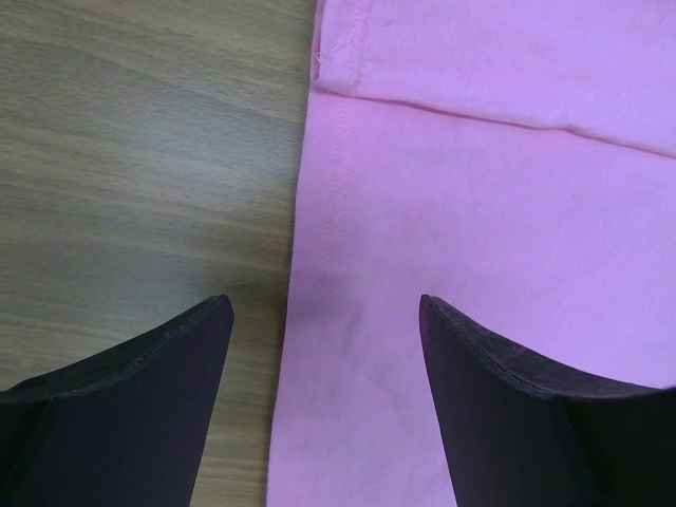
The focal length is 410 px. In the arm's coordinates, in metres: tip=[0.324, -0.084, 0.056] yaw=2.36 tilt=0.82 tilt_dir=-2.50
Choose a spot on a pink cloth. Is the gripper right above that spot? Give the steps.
Pink cloth: pixel (489, 168)
Going straight down, the gripper lands at: (314, 286)
Error right in the picture: about 0.084 m
Error up in the picture: about 0.054 m
Picture right, in the arm's axes = (cos(yaw), sin(yaw)) = (cos(2.36), sin(2.36)) = (-0.710, 0.704)
Picture up, in the arm's axes = (-sin(yaw), cos(yaw)) = (-0.704, -0.710)
Move = error right * picture right + error up * picture up = 0.084 * (-0.710, 0.704) + 0.054 * (-0.704, -0.710) = (-0.098, 0.021) m
New position = tip + move = (0.324, -0.084) + (-0.098, 0.021) = (0.226, -0.063) m
Length of the move = sqrt((-0.098)^2 + 0.021^2) = 0.100 m
Lined up (within 0.02 m)? 0.100 >= 0.02, so no
